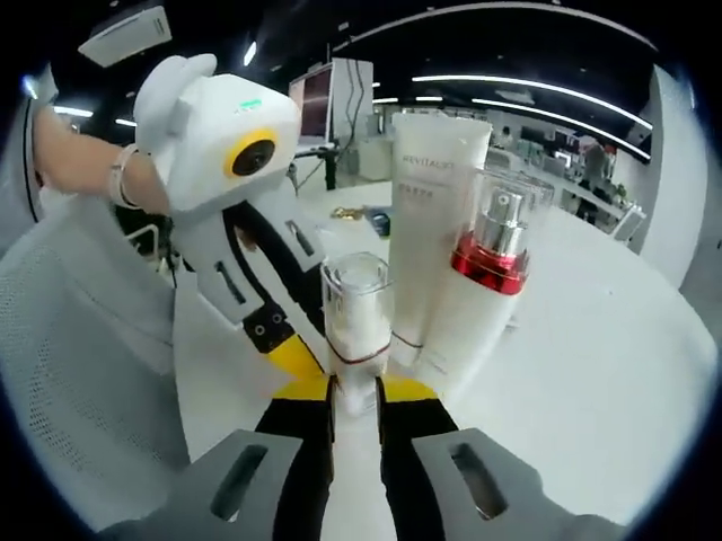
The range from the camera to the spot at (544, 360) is 17.9 cm.
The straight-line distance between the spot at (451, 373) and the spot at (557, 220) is 75.7 cm.
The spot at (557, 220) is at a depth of 55.4 cm.
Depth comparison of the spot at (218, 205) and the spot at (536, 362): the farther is the spot at (536, 362).
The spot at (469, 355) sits 11.6 cm from the camera.
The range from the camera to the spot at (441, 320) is 12.1 cm.
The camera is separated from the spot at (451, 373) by 12.9 cm.
